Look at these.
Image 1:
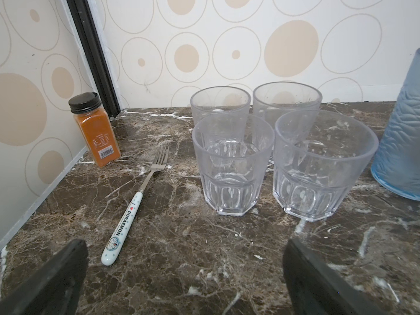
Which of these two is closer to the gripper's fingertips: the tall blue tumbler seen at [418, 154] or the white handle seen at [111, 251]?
white handle

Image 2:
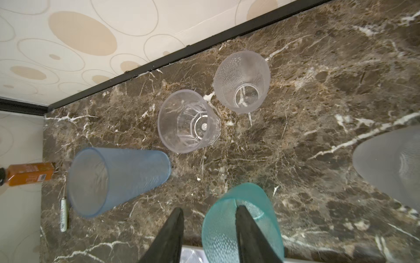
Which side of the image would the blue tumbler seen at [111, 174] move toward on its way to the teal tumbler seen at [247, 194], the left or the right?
right

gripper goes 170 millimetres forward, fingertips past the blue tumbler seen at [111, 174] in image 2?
yes

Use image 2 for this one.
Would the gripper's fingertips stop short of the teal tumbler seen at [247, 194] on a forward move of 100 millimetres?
no

